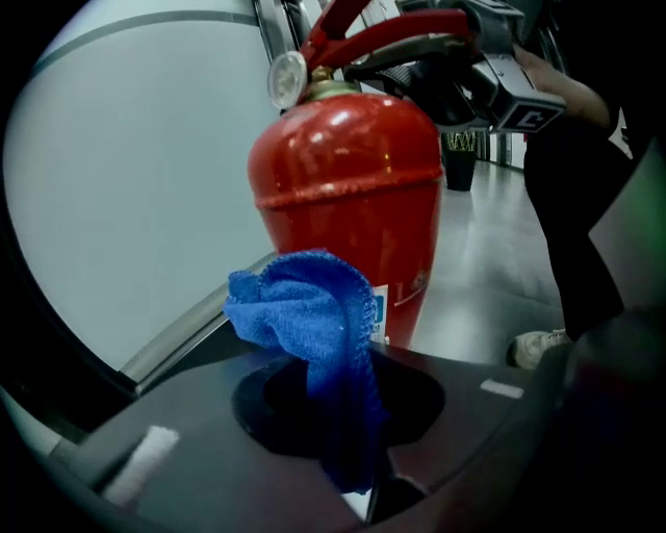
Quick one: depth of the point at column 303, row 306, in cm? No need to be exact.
~8 cm

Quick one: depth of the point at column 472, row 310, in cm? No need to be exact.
~37 cm

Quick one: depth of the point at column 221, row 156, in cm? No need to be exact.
~22 cm

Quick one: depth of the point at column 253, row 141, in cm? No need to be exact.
~25 cm

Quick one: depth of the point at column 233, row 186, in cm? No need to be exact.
~25 cm

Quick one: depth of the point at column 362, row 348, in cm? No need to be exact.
~8 cm

